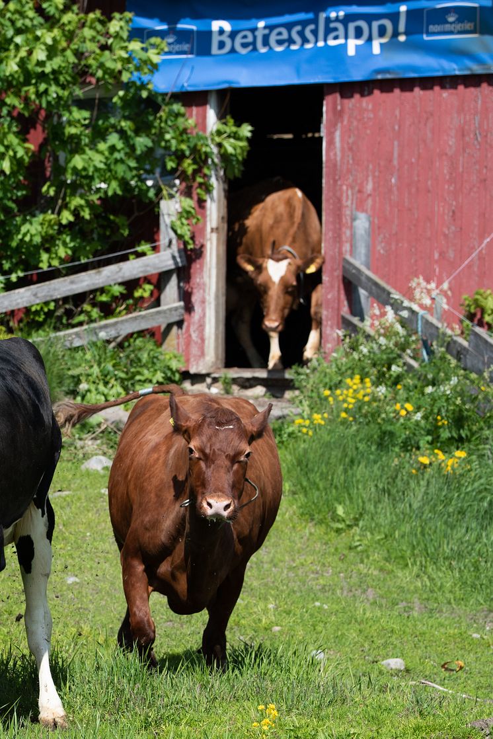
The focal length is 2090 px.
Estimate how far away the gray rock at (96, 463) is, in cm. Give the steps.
Endpoints: (83, 462), (111, 465)
Real size ≈ 26.6 cm
Apparent size = √((111 - 83)² + (465 - 462)²) = 28 px
Distance from the camera = focal length · real size / apparent size = 2090 · 26.6 / 28 = 1985.5 cm
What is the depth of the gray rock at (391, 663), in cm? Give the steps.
Endpoints: (381, 664), (405, 664)
Real size ≈ 15.5 cm
Apparent size = 405 - 381 = 24 px
Distance from the camera = focal length · real size / apparent size = 2090 · 15.5 / 24 = 1349.8 cm
